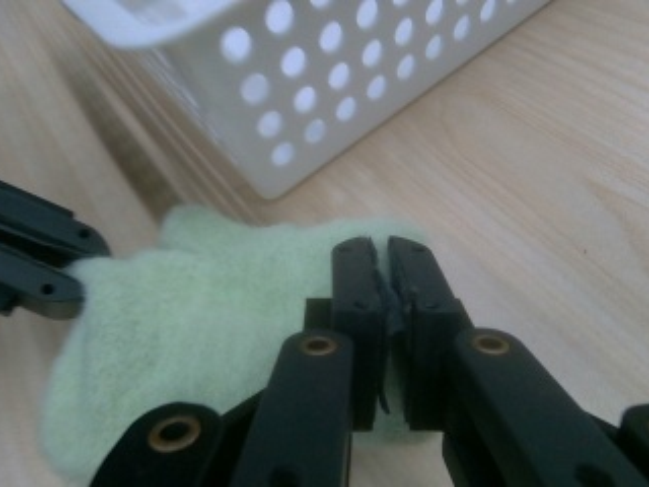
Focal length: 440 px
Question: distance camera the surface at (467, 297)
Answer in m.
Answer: 0.144 m.

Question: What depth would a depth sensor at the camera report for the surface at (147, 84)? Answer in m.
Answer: 0.243 m.

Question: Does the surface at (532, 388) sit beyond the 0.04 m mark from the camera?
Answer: Yes.

